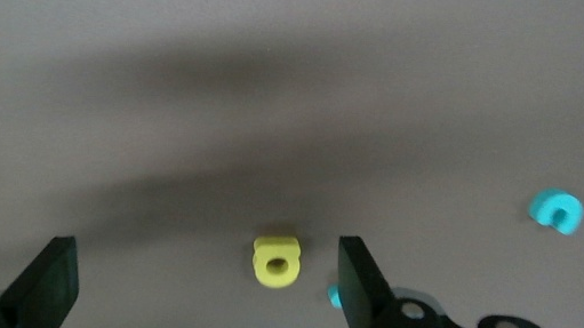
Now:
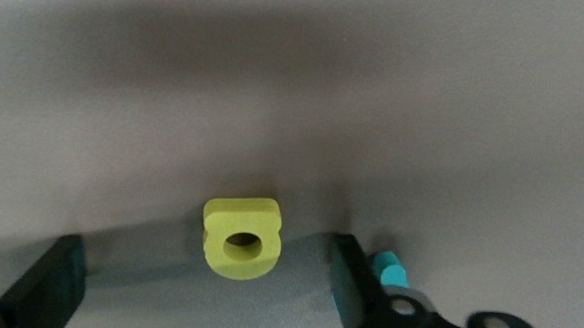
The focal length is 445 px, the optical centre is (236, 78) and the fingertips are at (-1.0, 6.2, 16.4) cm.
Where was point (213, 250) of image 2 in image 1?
[260, 269]
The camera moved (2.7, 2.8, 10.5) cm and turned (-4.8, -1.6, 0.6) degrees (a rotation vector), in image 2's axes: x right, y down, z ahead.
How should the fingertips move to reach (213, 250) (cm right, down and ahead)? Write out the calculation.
Same point in image 1: (260, 269)
Lens distortion: small
Without the rotation = (260, 269) rotated by (4.8, 1.6, -0.6) degrees = (273, 226)
Parallax in x = 273 - 213 = 60 px
Pixels from centre = 273 - 236 = 37 px
Depth = (focal length × move right - pixels from centre × move ahead) / parallax = (445 × 2.7 - 37 × 10.5) / 60 = (1201.5 - 388.5) / 60 = 813 / 60 = 13.6 cm
Right of the camera = (x - centre x) × depth / focal length = (213 - 236) × 13.6 / 445 = -0.7 cm
Down from the camera = (y - centre y) × depth / focal length = (250 - 78) × 13.6 / 445 = 5.3 cm
Offset = (right, down, depth) - fingertips = (-0.7, 5.3, 13.6) - (-1.0, 6.2, 16.4) = (0.3, -0.9, -2.8) cm
Between the fingers? maybe
